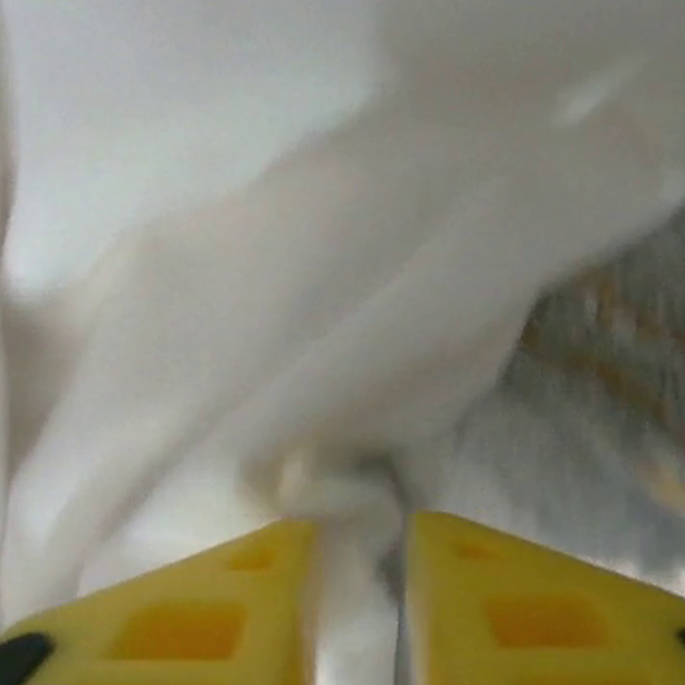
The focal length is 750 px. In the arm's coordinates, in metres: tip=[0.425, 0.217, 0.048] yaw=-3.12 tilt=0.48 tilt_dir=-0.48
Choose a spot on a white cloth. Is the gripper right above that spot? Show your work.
White cloth: at (185, 137)
Spot straight below the gripper: (429, 468)
Gap right in the image: about -0.038 m
Gap up in the image: about 0.050 m
Image right, in the arm's axes = (cos(yaw), sin(yaw)) = (cos(-3.12), sin(-3.12)) = (-1.000, -0.022)
Image up, in the arm's axes = (-sin(yaw), cos(yaw)) = (0.022, -1.000)
Move = gap right * image right + gap up * image up = -0.038 * (-1.000, -0.022) + 0.050 * (0.022, -1.000) = (0.039, -0.049) m
Target = tip + move = (0.425, 0.217) + (0.039, -0.049) = (0.464, 0.168) m
Distance to move = sqrt(0.039^2 + (-0.049)^2) = 0.063 m
Lined up (within 0.02 m)? 0.063 >= 0.02, so no
